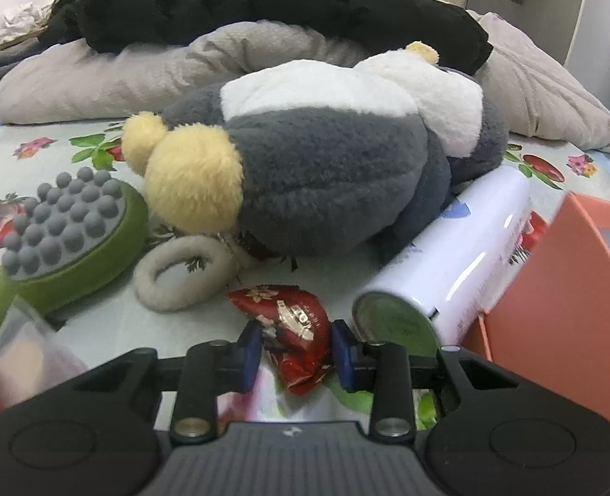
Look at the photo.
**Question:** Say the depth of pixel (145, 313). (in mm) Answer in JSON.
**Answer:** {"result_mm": 189}

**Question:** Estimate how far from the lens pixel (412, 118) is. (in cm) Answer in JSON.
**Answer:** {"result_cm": 19.8}

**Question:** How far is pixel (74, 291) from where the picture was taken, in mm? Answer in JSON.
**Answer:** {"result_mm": 172}

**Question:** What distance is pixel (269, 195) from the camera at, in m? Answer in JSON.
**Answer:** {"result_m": 0.140}

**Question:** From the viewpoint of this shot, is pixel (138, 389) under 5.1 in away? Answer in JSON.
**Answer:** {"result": true}

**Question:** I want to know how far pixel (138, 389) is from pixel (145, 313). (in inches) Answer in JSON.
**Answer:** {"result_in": 5.4}

